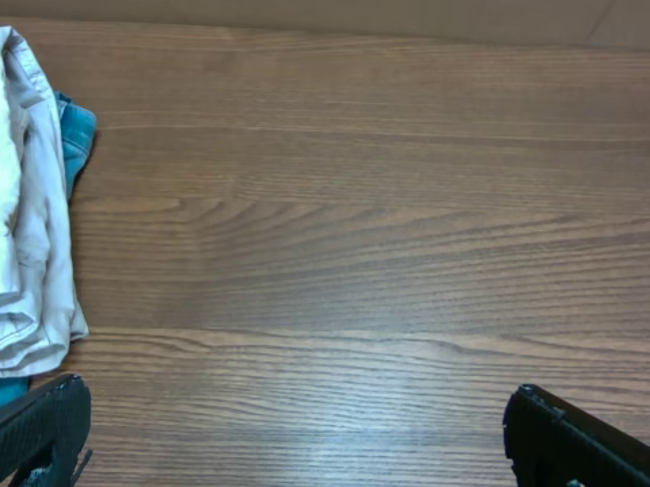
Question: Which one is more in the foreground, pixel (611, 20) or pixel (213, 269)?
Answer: pixel (213, 269)

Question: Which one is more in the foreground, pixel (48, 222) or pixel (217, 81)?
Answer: pixel (48, 222)

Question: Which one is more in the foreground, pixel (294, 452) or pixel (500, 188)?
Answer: pixel (294, 452)

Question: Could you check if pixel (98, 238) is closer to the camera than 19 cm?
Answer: no

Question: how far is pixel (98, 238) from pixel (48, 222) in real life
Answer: 4.9 cm

